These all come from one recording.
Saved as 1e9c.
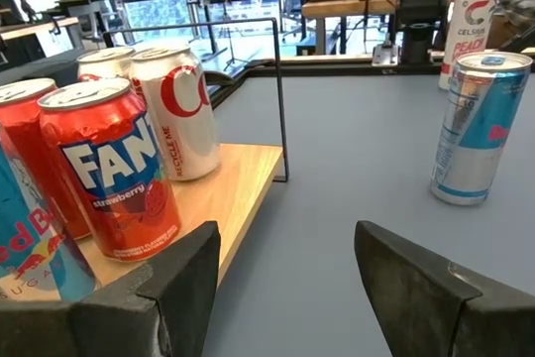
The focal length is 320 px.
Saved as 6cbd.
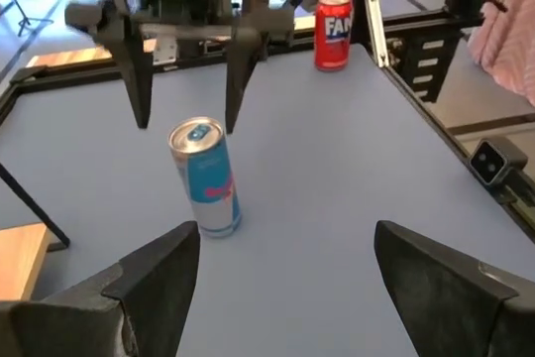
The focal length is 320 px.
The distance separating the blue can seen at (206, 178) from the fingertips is 22 centimeters.
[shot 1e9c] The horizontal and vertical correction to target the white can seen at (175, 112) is 8 centimeters left and 2 centimeters up.
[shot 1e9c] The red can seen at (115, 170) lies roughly 14 centimeters from the fingertips.
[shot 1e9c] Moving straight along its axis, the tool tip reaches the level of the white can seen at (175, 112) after 19 centimeters.
